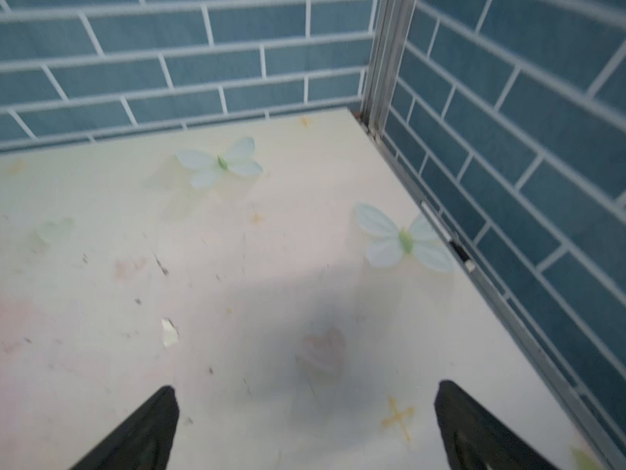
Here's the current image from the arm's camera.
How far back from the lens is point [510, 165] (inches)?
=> 11
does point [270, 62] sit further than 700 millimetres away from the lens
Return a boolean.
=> false
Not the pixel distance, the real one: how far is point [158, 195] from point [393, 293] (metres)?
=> 0.28
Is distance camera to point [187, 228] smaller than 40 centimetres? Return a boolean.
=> true
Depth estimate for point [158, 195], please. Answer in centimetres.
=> 30
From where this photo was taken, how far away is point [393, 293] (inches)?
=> 10
